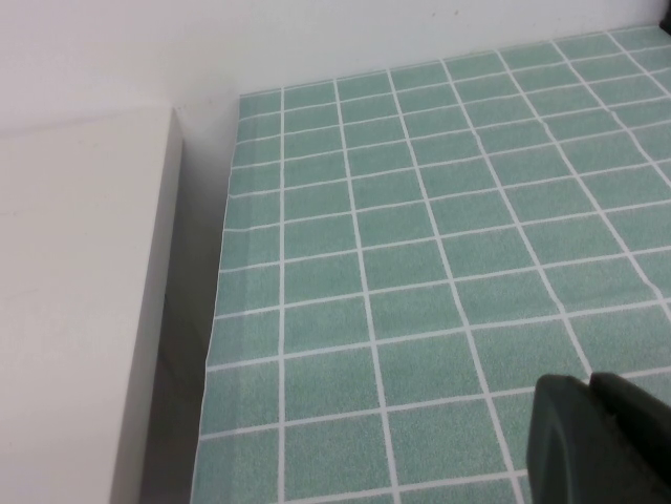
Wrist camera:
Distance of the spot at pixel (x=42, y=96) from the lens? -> Maybe 22.5 inches.
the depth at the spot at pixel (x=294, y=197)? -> 18.3 inches from the camera.
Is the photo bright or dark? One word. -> Bright
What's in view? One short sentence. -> A green surface with a white grid, a plain white surface on the left, a pale background and a black gripper at the lower right.
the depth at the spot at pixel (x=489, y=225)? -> It's roughly 15.9 inches from the lens.
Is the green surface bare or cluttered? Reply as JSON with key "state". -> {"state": "bare"}
